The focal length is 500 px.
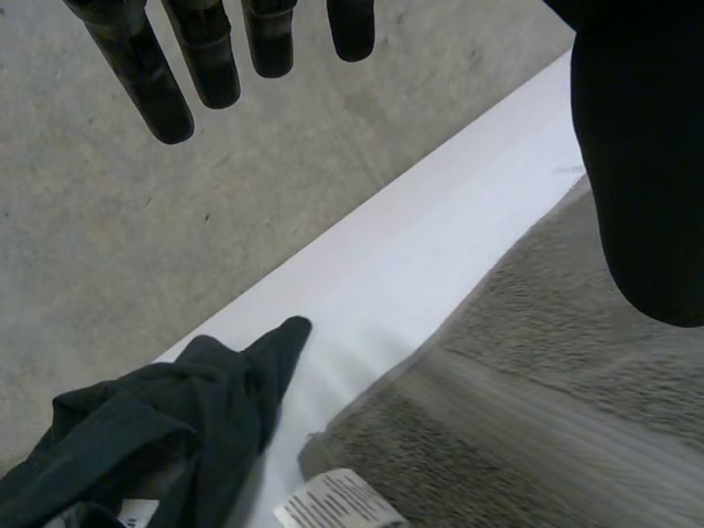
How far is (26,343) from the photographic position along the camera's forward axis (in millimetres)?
552

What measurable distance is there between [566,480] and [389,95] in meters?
0.556

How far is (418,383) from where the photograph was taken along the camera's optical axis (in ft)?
0.903

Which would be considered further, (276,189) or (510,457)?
(276,189)

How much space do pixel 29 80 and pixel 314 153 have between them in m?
0.307

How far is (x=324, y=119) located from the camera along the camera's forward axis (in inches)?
24.61

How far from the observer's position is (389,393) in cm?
28.2

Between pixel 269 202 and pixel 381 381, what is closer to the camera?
pixel 381 381

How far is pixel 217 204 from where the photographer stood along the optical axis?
1.960 feet

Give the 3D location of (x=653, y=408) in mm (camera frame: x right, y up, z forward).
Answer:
(116, -56, 188)

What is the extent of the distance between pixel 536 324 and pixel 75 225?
0.494 m

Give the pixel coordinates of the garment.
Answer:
(151, 440)

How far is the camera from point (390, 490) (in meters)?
0.224

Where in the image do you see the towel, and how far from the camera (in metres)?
(572, 427), 0.200 metres

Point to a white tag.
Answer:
[339, 510]

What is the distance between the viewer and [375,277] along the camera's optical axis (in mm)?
429

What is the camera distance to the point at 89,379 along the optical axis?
1.908ft

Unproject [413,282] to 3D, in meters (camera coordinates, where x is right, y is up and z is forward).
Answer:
(0.047, -0.014, 0.381)

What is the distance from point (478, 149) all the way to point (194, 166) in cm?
32.9

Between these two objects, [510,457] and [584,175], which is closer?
[510,457]
